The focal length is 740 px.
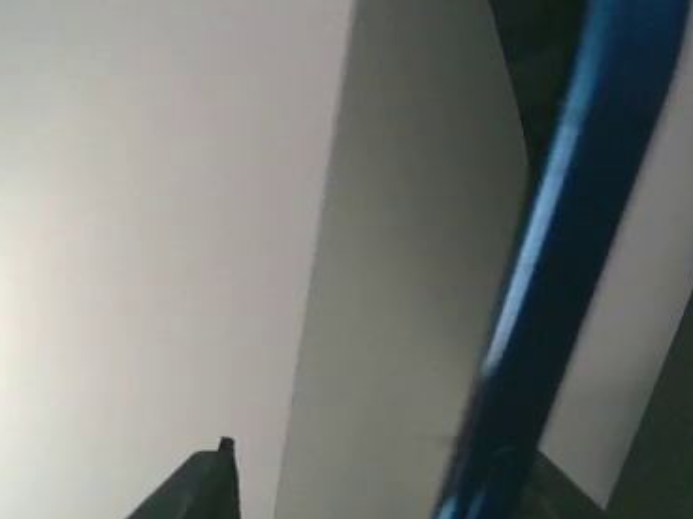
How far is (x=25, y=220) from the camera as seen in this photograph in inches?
30.16

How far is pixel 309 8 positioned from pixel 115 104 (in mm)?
230

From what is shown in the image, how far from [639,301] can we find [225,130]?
1.597 ft

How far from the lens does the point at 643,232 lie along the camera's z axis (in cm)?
81.0

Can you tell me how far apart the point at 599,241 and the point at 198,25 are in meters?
0.776

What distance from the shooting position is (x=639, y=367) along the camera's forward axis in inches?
31.82

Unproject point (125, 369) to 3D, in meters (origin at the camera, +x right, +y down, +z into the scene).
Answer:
(-0.233, 0.116, 0.782)

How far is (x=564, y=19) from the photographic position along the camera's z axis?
54mm

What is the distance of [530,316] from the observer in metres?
0.062

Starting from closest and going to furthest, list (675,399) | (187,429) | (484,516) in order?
(484,516) → (675,399) → (187,429)

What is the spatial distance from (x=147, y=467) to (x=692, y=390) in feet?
1.833

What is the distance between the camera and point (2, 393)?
772 millimetres

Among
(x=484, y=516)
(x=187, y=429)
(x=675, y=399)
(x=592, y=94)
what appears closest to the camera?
(x=592, y=94)

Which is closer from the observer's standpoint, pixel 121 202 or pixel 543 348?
pixel 543 348

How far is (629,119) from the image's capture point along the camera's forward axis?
2.08 inches

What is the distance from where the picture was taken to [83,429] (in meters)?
0.782

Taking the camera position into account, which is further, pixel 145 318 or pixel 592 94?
pixel 145 318

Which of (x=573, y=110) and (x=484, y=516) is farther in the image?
(x=484, y=516)

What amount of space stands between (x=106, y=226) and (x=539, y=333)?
760 mm

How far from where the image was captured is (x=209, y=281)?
2.574ft

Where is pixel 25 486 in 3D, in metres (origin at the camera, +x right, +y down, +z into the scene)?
(-0.338, 0.238, 0.780)

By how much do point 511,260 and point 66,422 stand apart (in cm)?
80.0

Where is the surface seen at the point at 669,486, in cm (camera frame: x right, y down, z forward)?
(30.3, 21.2, 69.6)
